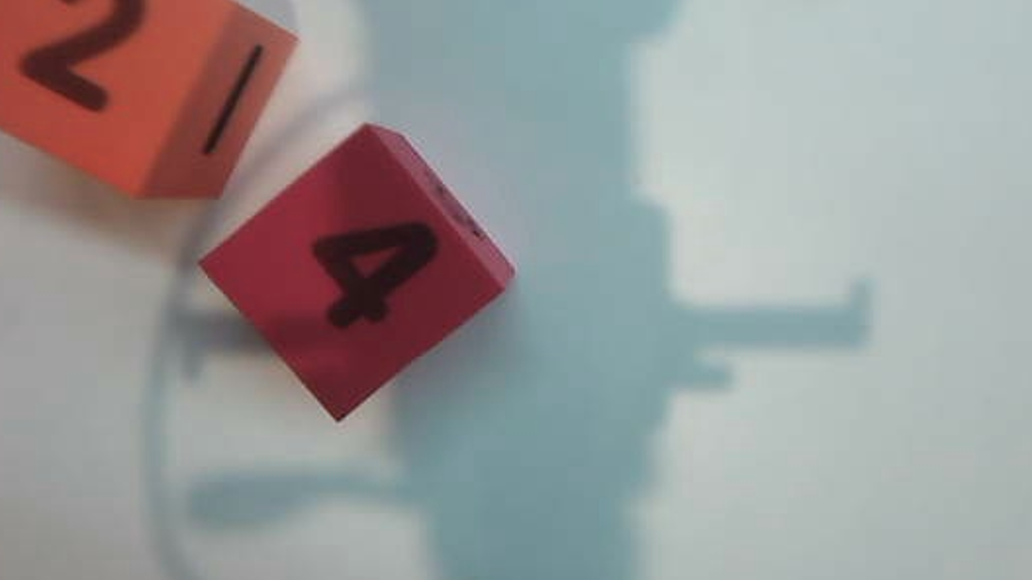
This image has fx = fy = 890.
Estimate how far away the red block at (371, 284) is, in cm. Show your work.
Actual size ≈ 4.8 cm
Endpoints: (289, 187), (427, 350)
Apparent size = sqrt((427 - 289)^2 + (350 - 187)^2) = 214 px
Distance from the camera = focal length * actual size / apparent size = 890 * 4.8 / 214 = 20.0 cm
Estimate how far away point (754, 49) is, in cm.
25.0
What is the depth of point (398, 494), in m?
0.26
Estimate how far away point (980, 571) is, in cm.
27.1
